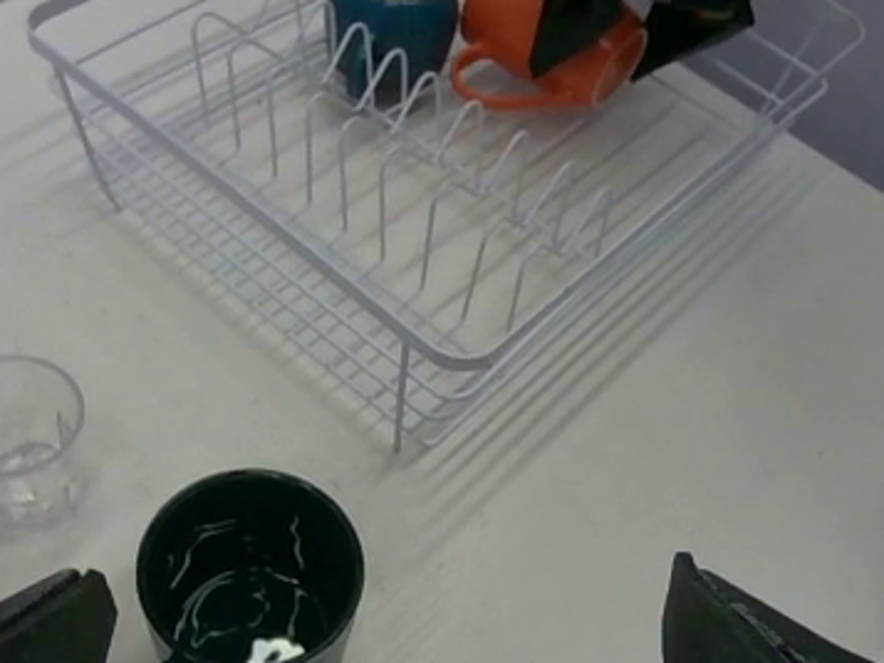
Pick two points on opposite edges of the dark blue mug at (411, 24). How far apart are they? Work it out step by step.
Actual span: about 8.2 cm
Opposite edges: (330, 24), (456, 24)
Span in pixels = 456 - 330 = 126 px
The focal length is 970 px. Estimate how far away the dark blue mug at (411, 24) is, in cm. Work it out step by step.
Distance = focal length * actual span / span in pixels = 970 * 8.2 / 126 = 63.1 cm
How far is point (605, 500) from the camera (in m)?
0.523
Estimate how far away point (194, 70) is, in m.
0.647
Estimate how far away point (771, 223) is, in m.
0.661
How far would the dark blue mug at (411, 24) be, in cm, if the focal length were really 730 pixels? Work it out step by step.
Distance = focal length * actual span / span in pixels = 730 * 8.2 / 126 = 47.5 cm
